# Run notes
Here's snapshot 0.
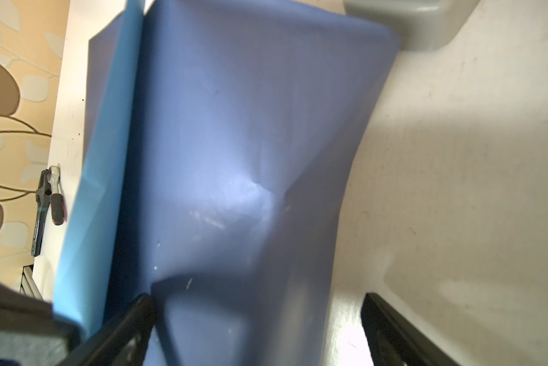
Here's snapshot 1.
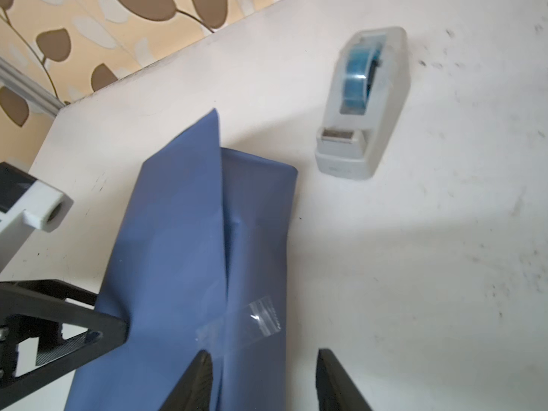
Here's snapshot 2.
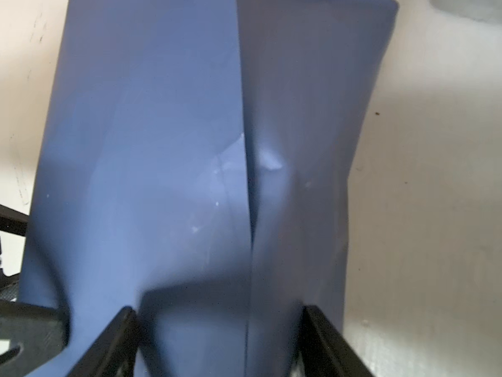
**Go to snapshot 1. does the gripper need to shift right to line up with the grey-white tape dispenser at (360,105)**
Yes.

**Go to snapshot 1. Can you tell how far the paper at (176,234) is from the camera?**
0.185m.

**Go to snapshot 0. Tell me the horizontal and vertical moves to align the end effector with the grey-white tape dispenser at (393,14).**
0.058m to the right / 0.107m up.

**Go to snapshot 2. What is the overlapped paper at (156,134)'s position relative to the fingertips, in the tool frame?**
0.020m to the left / 0.055m up / 0.022m forward.

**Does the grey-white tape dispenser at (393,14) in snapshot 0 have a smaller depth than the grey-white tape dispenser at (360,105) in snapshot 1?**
Yes.

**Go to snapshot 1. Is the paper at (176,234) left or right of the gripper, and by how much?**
0.062m to the left.

